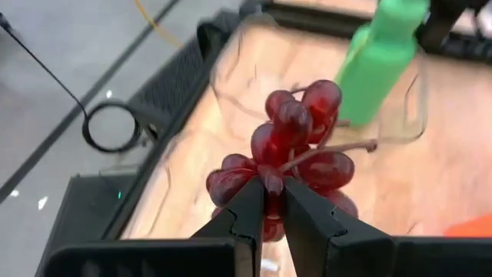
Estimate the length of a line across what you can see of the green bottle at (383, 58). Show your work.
Actual size ≈ 7.3 cm
Endpoints: (352, 38), (402, 71)
Apparent size = √((402 − 352)² + (71 − 38)²) = 60 px
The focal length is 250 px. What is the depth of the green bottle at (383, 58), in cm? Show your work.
Depth = focal length × actual size / apparent size = 250 × 7.3 / 60 = 30.4 cm
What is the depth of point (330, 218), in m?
0.067
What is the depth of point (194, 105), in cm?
41.8
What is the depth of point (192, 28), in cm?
195.4
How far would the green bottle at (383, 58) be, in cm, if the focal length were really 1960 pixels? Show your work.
Depth = focal length × actual size / apparent size = 1960 × 7.3 / 60 = 238.5 cm
